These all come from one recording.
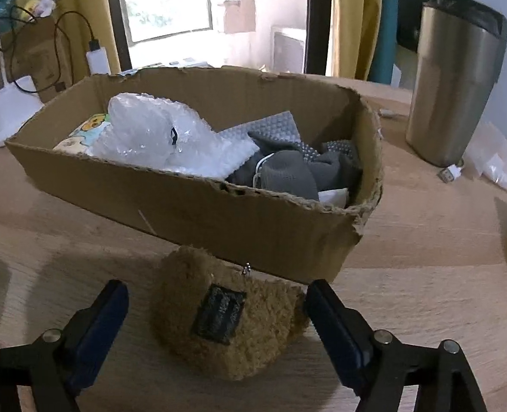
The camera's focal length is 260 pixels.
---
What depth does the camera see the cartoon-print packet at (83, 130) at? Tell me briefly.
About 8.0 inches.
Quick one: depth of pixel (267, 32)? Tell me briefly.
Its depth is about 81.7 inches.
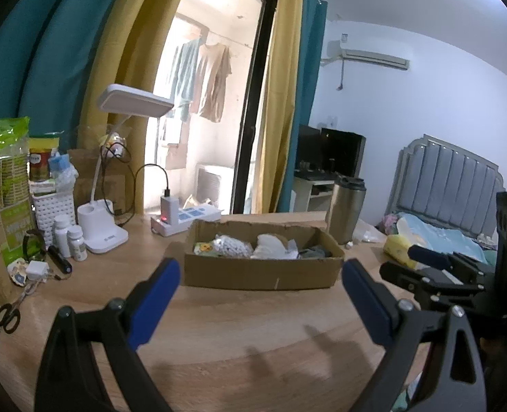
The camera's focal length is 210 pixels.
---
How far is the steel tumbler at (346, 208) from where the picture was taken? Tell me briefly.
18.8 inches from the camera.
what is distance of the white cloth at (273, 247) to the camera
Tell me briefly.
12.6 inches.
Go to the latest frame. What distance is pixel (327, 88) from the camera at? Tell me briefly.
Around 79.2 inches.
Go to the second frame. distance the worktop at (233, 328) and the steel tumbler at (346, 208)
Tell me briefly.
The distance is about 14.9 inches.
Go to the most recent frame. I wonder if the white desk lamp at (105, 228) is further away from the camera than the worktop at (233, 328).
yes
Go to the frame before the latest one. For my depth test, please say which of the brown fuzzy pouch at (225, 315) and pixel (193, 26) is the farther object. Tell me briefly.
The more distant is pixel (193, 26).
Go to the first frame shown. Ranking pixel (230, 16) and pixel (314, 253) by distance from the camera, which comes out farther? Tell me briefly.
Pixel (230, 16) is the farther one.
